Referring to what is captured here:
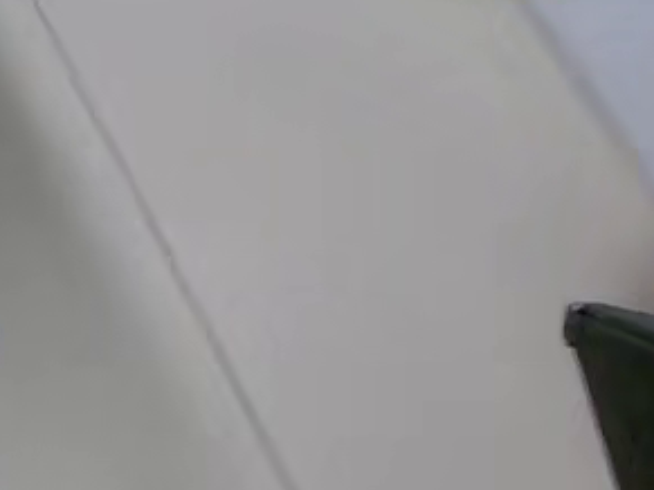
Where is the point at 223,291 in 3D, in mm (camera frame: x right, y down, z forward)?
(-35, 15, 298)

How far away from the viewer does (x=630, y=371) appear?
0.094 meters

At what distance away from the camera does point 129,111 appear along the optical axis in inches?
12.49

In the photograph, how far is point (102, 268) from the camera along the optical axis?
266 millimetres

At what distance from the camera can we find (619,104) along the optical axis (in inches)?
24.90

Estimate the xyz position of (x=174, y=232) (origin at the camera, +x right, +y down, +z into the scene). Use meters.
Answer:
(-0.052, -0.004, 0.298)

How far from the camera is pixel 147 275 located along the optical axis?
0.278m

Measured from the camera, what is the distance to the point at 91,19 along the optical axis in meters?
0.330

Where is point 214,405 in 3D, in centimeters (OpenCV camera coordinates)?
(-3.4, 4.8, 26.6)

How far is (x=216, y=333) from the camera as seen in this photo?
0.935ft

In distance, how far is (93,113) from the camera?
303mm

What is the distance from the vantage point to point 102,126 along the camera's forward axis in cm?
30.2
